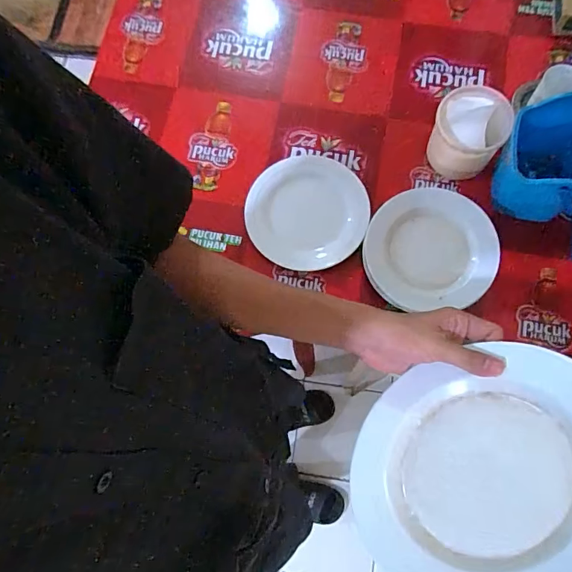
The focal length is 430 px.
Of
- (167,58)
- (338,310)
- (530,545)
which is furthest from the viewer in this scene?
(167,58)

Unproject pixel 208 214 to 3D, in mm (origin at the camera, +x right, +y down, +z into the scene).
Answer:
(-141, -129, 796)

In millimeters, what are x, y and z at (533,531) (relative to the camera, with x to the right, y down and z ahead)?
(177, 175, 286)

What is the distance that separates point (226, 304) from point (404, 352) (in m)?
0.182

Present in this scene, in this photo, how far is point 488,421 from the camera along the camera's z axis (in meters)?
0.364

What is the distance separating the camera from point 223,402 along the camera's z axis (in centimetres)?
46.1

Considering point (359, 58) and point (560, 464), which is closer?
point (560, 464)

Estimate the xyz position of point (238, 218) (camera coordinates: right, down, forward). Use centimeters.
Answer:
(-8.5, -12.1, 78.6)

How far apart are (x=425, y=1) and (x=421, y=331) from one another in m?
0.890

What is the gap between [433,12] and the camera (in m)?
0.956

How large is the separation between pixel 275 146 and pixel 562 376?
27.43 inches

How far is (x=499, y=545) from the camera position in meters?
0.292

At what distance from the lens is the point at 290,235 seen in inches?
30.00

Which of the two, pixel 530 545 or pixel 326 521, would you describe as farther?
pixel 326 521

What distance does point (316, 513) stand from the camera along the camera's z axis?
1328mm

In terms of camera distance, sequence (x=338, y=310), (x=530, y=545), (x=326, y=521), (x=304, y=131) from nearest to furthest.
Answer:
(x=530, y=545)
(x=338, y=310)
(x=304, y=131)
(x=326, y=521)

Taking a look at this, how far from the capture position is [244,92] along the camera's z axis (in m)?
0.898

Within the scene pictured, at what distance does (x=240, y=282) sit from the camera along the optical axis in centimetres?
43.0

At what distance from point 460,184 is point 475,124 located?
0.354ft

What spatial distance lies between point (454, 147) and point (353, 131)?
8.54 inches

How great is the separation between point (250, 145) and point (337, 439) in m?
0.954

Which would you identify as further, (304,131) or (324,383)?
(324,383)

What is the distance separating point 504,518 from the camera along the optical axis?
0.305m
